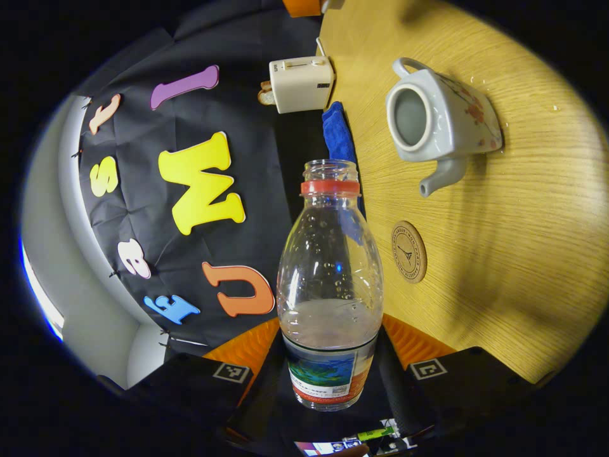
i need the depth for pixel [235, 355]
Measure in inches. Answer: Somewhere near 3.2 in.
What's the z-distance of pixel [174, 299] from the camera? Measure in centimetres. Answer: I'd say 84.6 cm.
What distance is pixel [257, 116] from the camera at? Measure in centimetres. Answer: Maybe 53.9 cm.
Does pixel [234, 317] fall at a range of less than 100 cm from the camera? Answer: yes
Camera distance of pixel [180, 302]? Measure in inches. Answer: Roughly 33.3 in.
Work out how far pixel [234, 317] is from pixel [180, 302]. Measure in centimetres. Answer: They're about 34.2 cm apart.
